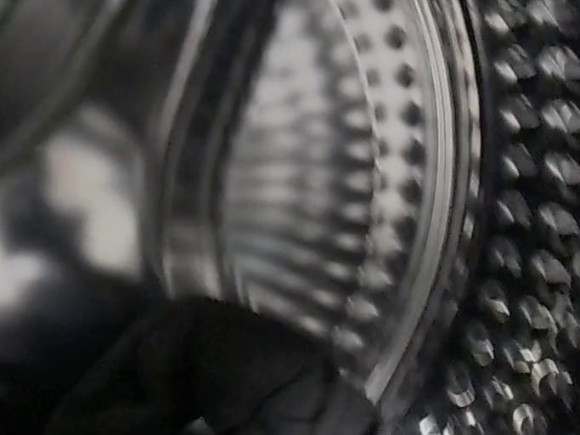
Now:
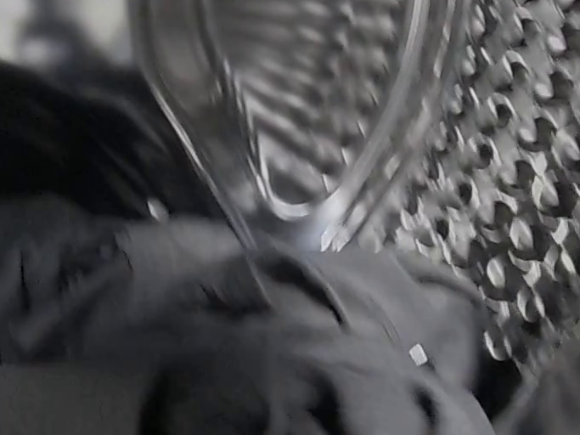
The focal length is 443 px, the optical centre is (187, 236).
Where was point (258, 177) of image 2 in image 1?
hidden
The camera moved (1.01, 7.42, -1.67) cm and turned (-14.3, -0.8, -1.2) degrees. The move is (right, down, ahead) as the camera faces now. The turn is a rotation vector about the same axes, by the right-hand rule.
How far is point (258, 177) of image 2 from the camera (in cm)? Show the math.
Match in image 1: hidden, so can't triangulate
Depth: about 28.6 cm
